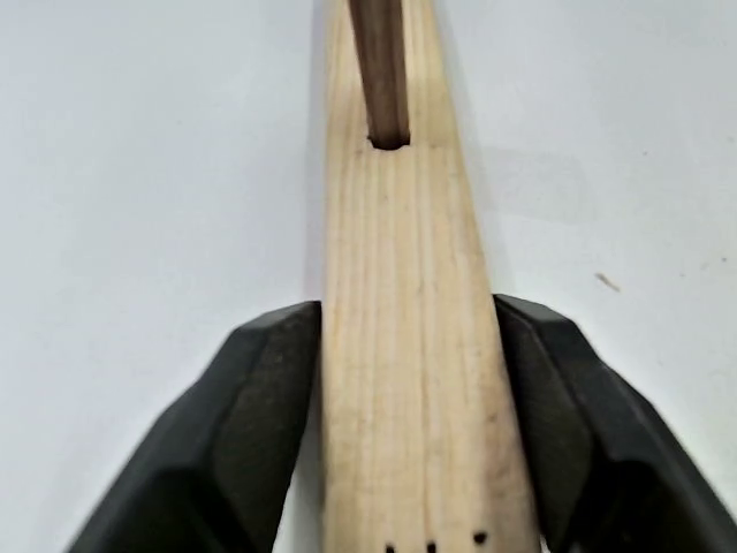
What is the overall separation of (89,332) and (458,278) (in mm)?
110

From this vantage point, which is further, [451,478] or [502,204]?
[502,204]

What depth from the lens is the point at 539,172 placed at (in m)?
0.120

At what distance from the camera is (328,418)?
2.95 inches

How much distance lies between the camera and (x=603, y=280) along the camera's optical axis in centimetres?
10.6

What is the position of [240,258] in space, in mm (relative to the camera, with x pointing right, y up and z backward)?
(-45, 12, -113)

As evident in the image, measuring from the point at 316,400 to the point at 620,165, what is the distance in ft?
0.413

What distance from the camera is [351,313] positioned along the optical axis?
0.272 feet

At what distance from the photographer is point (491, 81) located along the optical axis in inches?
5.32

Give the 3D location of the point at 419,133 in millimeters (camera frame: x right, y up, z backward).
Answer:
(11, 46, -99)

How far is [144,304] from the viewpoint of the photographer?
0.356 ft

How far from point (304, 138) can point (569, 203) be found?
0.312 ft

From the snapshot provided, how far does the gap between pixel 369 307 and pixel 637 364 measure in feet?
0.249

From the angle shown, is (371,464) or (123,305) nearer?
(371,464)

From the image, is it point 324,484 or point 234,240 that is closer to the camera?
point 324,484

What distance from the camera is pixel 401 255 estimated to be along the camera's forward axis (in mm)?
87

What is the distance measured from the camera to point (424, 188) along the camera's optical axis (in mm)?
92

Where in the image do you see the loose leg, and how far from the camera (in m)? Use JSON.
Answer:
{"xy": [403, 346], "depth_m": 0.078}
